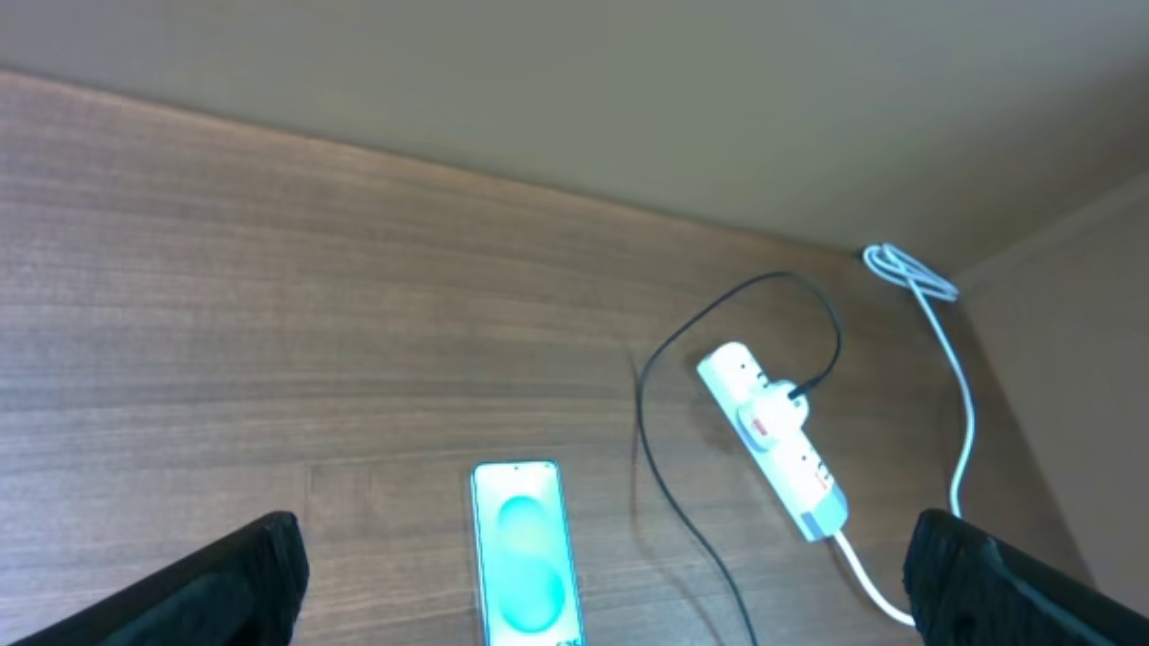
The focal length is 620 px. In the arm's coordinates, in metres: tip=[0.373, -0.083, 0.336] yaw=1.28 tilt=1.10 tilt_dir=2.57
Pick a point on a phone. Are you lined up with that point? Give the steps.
Phone: pixel (523, 589)
Spot straight below the gripper: below the image
Gap right in the image ≈ 0.126 m
Gap up in the image ≈ 0.052 m
Image right, in the arm's axes = (cos(yaw), sin(yaw)) = (cos(1.28), sin(1.28)) = (0.287, 0.958)
Image up, in the arm's axes = (-sin(yaw), cos(yaw)) = (-0.958, 0.287)
Move = gap right · image right + gap up · image up = 0.126 · (0.287, 0.958) + 0.052 · (-0.958, 0.287) = (-0.014, 0.136) m
New position = tip + move = (0.373, -0.083) + (-0.014, 0.136) = (0.359, 0.053) m
Distance to move = √((-0.014)² + 0.136²) = 0.137 m
Lined up (within 0.02 m)? 0.137 ≥ 0.02, so no
